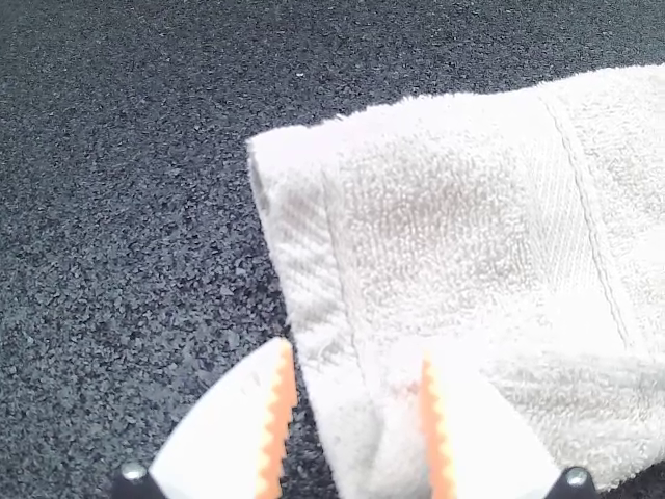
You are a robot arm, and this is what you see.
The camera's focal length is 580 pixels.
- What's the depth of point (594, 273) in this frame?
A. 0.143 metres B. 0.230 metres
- A.
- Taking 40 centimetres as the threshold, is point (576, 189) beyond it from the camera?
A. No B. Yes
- A.
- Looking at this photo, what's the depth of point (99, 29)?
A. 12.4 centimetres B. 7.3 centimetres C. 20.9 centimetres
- C.
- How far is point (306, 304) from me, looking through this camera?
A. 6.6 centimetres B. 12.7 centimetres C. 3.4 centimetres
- B.
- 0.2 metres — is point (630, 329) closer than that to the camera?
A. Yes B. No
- A.
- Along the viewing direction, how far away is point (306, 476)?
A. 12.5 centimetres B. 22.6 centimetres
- A.
